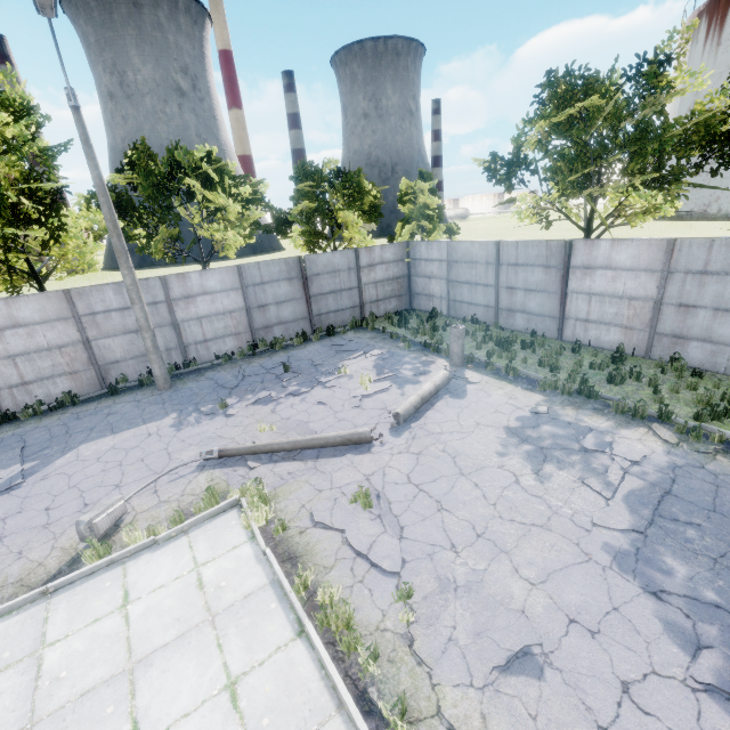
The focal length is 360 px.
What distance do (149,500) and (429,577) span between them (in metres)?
5.86

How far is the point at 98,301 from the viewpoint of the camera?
1270 centimetres

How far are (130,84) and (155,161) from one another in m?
66.3

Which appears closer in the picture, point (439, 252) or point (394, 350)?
point (394, 350)

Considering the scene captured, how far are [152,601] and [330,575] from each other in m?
2.67

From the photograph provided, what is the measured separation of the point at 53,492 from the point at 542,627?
9.86 metres

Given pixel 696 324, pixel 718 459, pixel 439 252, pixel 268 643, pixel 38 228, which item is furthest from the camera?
pixel 439 252

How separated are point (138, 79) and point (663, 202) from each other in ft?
273

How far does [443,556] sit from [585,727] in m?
2.37

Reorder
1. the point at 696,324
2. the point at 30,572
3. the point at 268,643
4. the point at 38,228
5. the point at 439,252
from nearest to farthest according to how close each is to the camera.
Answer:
the point at 268,643 → the point at 30,572 → the point at 696,324 → the point at 38,228 → the point at 439,252

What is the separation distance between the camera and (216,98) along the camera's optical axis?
73250 mm

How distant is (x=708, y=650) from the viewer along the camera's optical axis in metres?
4.20

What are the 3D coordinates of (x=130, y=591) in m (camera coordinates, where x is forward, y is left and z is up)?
(5.66, 3.63, -3.51)

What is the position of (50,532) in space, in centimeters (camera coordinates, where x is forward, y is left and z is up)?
(700, 602, -320)

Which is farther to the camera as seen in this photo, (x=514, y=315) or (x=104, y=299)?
(x=514, y=315)

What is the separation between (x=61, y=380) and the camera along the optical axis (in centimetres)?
1269

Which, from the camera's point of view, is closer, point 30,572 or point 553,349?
point 30,572

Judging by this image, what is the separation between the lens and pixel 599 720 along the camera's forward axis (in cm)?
379

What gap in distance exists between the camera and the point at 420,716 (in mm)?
3939

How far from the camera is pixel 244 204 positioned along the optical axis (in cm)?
1984

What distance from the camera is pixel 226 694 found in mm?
4289

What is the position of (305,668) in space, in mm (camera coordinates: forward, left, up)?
(4461, 732, -3715)

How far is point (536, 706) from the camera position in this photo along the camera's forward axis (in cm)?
393
